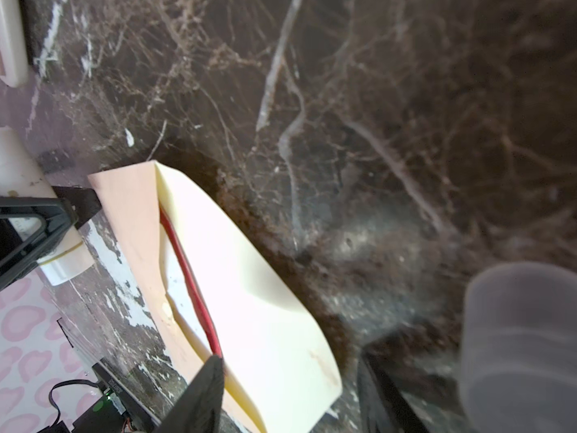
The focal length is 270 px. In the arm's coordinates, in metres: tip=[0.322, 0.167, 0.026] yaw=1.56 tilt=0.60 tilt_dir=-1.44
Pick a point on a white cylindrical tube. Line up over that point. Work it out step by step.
White cylindrical tube: pixel (16, 181)
Spot straight below the gripper: (304, 318)
Error right in the picture ≈ -0.175 m
Error up in the picture ≈ 0.014 m
Picture right, in the arm's axes = (cos(yaw), sin(yaw)) = (cos(1.56), sin(1.56)) = (0.011, 1.000)
Picture up, in the arm's axes = (-sin(yaw), cos(yaw)) = (-1.000, 0.011)
Move = error right × picture right + error up × picture up = -0.175 × (0.011, 1.000) + 0.014 × (-1.000, 0.011) = (-0.016, -0.175) m
New position = tip + move = (0.322, 0.167) + (-0.016, -0.175) = (0.306, -0.008) m
Distance to move = √((-0.016)² + (-0.175)²) = 0.176 m
Lined up before moving (within 0.02 m)? 0.176 ≥ 0.02, so no
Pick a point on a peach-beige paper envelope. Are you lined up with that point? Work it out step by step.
Peach-beige paper envelope: pixel (135, 216)
Spot straight below the gripper: (304, 318)
Error right in the picture ≈ -0.112 m
Error up in the picture ≈ -0.001 m
Picture right, in the arm's axes = (cos(yaw), sin(yaw)) = (cos(1.56), sin(1.56)) = (0.011, 1.000)
Picture up, in the arm's axes = (-sin(yaw), cos(yaw)) = (-1.000, 0.011)
Move = error right × picture right + error up × picture up = -0.112 × (0.011, 1.000) + (-0.001) × (-1.000, 0.011) = (0.000, -0.112) m
New position = tip + move = (0.322, 0.167) + (0.000, -0.112) = (0.322, 0.055) m
Distance to move = √(0.000² + (-0.112)²) = 0.112 m
Lined up (within 0.02 m)? 0.112 ≥ 0.02, so no
